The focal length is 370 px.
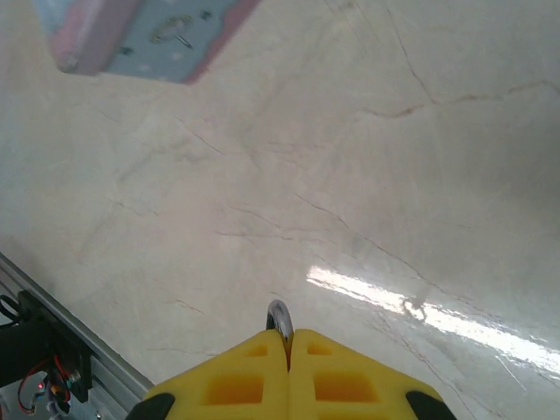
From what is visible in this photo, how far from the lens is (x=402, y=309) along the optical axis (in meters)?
0.163

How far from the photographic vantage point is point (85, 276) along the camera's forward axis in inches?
14.86

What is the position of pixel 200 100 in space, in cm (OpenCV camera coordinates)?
(-4.9, -6.8, 22.9)

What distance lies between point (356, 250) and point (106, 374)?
1.073 ft

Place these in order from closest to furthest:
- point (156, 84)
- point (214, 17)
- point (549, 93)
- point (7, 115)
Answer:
point (549, 93) → point (214, 17) → point (156, 84) → point (7, 115)

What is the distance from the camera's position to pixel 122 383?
0.352 meters

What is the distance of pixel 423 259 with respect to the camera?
154 mm

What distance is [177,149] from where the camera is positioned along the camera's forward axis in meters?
0.251

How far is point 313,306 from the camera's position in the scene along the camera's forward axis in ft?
0.637

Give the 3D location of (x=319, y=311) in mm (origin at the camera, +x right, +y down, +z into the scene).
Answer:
(21, 53, 192)

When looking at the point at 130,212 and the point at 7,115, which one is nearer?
the point at 130,212

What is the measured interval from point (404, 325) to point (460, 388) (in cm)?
3.2

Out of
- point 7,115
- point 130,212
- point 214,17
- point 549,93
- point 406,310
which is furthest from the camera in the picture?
point 7,115

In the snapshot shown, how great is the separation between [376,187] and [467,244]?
0.143ft

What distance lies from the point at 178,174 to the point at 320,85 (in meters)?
0.123

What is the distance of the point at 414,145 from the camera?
0.150m

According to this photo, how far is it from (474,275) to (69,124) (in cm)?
36.6

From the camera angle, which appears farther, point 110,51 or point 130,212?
point 130,212

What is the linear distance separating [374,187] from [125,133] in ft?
0.699

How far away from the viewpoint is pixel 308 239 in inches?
7.51

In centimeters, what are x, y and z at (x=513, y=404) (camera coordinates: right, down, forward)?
(8.9, 7.4, 13.9)

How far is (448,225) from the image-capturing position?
5.73 inches

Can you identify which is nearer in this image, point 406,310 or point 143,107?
point 406,310
